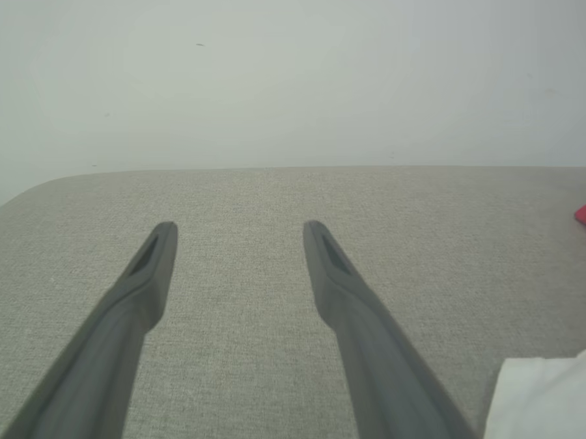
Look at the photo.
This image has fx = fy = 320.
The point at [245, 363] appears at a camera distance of 0.206 m.
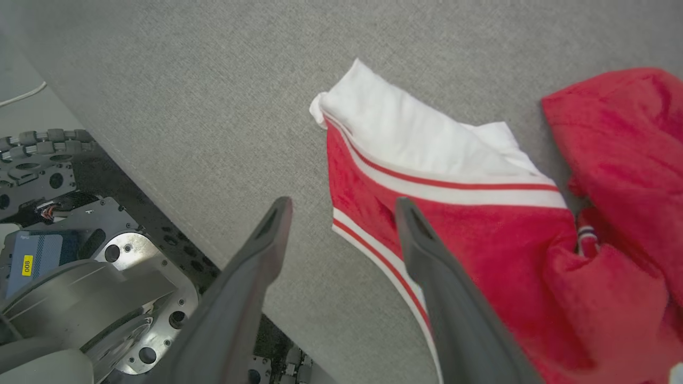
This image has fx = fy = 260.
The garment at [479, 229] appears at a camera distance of 0.149 m.
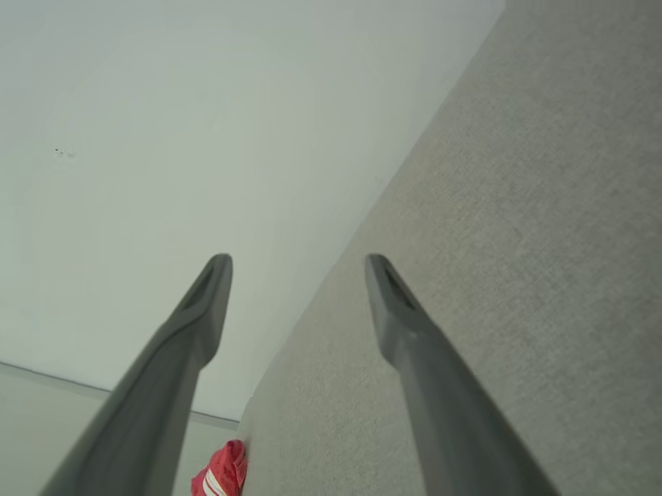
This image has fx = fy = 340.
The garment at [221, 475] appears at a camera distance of 0.514 m.
